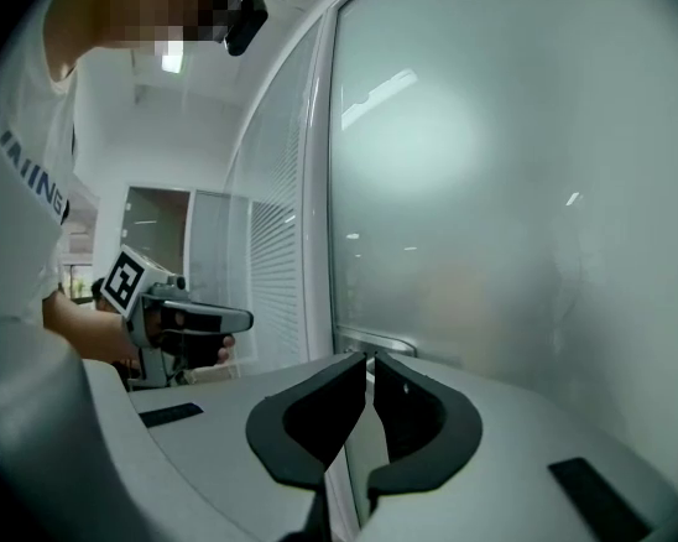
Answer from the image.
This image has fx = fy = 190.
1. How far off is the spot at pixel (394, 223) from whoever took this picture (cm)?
It's about 26.1 cm away.
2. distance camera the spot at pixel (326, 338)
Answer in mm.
Depth: 352 mm.
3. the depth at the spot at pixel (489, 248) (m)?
0.163 m from the camera.
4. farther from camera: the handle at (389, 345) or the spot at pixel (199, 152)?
The spot at pixel (199, 152) is the farther one.
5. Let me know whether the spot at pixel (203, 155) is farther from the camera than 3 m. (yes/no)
No.
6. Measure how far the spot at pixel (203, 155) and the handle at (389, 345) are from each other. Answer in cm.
approx 286.8 cm
